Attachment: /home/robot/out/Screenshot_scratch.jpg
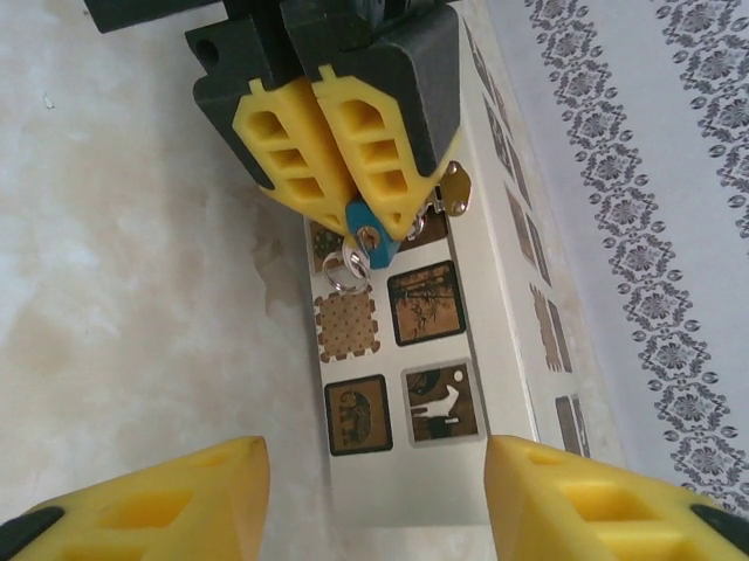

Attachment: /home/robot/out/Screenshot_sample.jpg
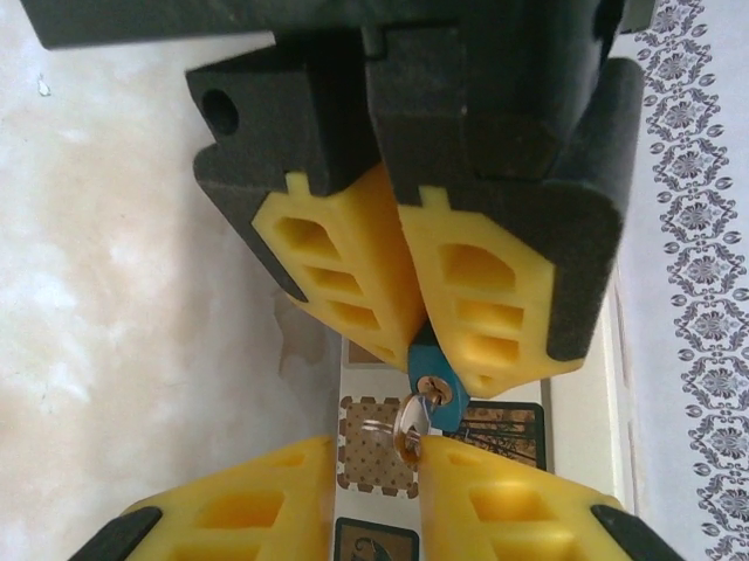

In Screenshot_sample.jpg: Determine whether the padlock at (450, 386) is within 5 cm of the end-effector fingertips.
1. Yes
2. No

1.

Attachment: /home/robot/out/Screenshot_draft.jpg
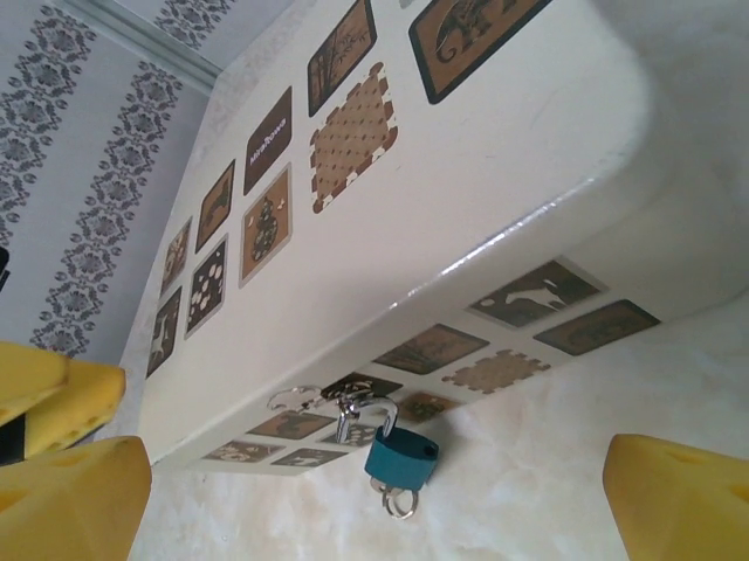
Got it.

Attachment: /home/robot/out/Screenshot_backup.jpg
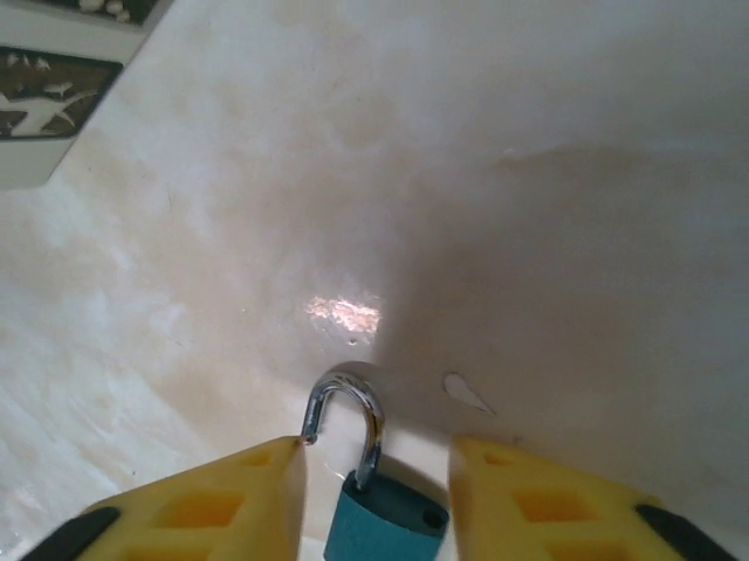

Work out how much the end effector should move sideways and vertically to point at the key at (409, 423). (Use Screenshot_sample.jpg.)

right 0.7 cm, up 0.2 cm

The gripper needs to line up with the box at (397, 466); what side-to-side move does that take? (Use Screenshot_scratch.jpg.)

right 0.8 cm

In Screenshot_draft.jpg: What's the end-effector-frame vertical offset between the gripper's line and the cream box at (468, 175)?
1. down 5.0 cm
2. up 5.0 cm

2.

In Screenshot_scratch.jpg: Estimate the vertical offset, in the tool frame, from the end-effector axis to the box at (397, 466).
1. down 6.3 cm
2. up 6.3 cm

1.

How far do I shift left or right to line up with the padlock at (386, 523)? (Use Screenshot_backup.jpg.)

right 0.2 cm

